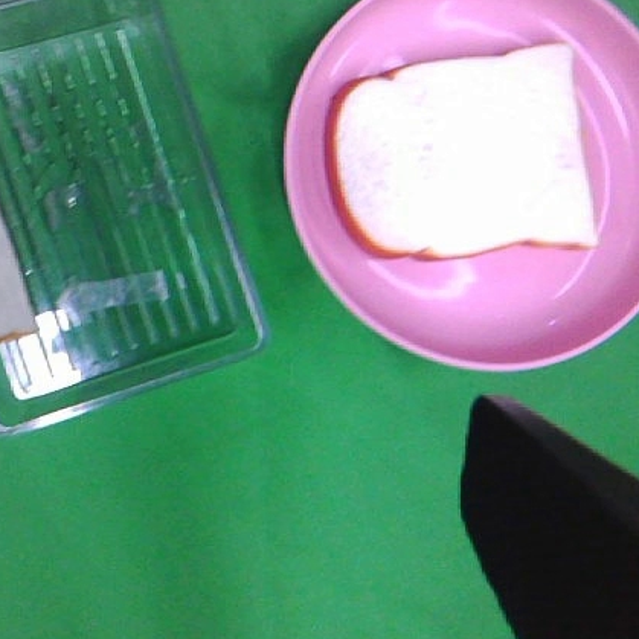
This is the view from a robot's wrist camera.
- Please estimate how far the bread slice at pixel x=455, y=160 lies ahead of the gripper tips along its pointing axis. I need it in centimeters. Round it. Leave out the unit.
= 27
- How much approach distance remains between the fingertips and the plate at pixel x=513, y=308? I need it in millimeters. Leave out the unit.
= 264
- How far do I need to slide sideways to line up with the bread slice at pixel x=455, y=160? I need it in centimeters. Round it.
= right by 13
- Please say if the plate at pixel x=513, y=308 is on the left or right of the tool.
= right
